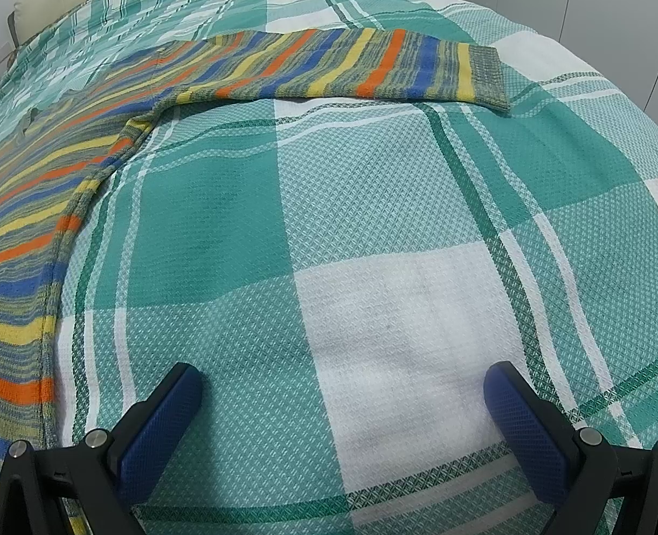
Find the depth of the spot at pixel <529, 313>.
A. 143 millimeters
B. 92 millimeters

B.

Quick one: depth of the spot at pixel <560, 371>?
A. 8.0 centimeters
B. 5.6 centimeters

A.

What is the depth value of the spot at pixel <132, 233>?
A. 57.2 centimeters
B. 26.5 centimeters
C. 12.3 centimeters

C.

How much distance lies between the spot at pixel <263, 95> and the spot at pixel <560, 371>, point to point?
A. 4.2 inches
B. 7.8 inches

B.

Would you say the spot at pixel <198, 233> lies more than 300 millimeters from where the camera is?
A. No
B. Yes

A.

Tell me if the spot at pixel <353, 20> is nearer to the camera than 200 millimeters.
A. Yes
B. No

B.

